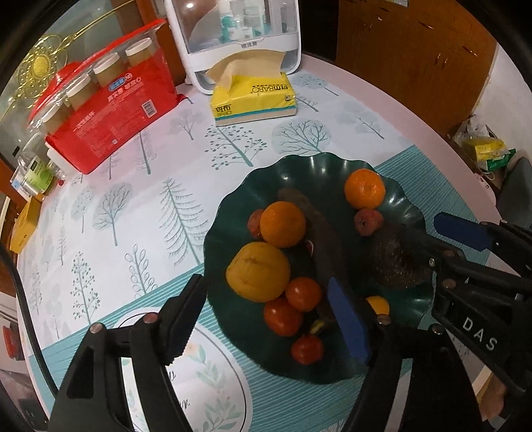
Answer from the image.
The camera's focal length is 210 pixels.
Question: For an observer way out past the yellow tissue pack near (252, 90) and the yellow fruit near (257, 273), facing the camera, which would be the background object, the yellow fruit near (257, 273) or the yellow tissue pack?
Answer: the yellow fruit

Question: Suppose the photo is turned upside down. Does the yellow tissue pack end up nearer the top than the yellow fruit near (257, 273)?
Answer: no

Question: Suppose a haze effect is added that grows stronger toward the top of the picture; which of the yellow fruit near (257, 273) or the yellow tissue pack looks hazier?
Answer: the yellow tissue pack

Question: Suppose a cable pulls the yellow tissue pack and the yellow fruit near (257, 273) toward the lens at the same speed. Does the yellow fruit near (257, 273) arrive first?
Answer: yes

